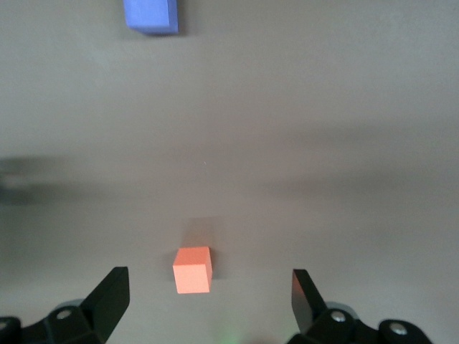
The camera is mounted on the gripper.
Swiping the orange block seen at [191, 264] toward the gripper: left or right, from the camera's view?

right

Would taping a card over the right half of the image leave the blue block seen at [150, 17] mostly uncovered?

yes

